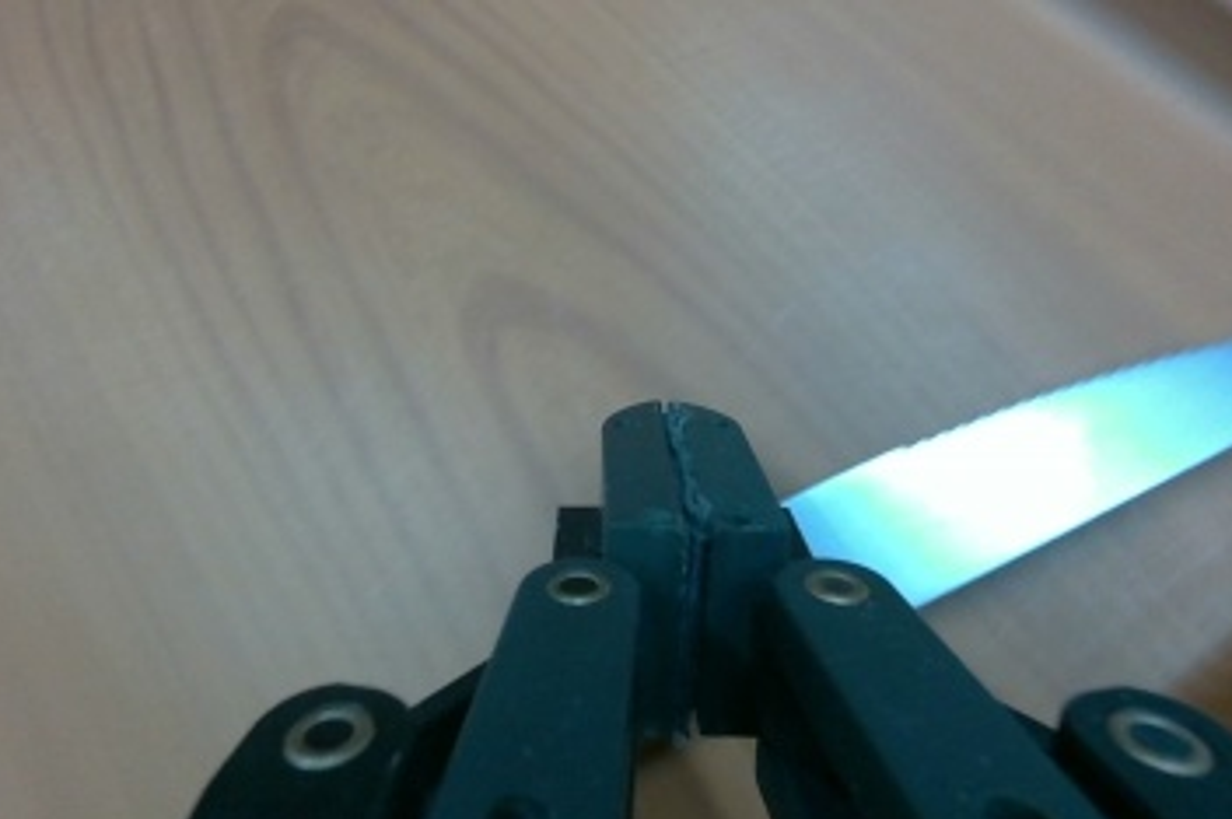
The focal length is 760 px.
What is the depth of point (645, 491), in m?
0.08
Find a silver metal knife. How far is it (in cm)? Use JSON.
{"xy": [950, 505], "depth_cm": 9.3}
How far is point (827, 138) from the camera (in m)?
0.14
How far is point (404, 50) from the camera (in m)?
0.16
